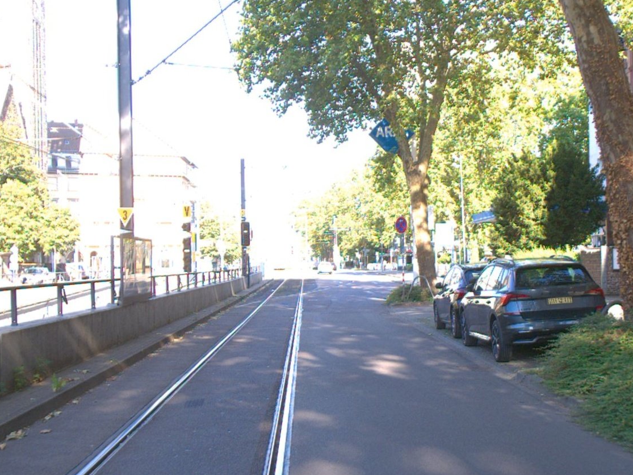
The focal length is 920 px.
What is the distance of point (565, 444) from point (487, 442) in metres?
0.63

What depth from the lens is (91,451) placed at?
24.5 ft

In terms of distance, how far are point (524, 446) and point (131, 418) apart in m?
3.83

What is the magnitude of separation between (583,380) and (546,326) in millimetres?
3829

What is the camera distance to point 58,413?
925cm

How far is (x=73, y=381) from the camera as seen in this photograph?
10.7 meters

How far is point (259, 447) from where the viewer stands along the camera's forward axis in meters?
7.45

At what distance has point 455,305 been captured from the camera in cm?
1898

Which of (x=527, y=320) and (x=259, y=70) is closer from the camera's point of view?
(x=527, y=320)

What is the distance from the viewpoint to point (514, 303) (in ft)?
45.7

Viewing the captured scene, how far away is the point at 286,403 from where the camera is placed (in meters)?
10.0

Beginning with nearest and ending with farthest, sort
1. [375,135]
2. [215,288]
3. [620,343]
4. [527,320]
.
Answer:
[620,343] < [527,320] < [215,288] < [375,135]

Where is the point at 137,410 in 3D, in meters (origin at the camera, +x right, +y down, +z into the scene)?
(-1.85, 1.70, 9.46)

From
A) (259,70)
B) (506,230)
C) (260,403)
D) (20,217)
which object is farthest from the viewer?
(20,217)

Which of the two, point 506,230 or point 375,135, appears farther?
point 506,230

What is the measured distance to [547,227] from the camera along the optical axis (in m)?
42.7

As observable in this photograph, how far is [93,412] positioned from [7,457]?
2.20 meters

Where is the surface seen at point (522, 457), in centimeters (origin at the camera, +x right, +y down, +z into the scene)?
(159, 162, 704)

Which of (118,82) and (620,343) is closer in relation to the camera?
(620,343)

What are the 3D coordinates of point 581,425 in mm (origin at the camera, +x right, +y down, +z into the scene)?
(2418, 1635, 8300)

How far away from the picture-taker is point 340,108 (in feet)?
136

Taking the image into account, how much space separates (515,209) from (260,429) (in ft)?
126

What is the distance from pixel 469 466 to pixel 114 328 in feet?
32.3
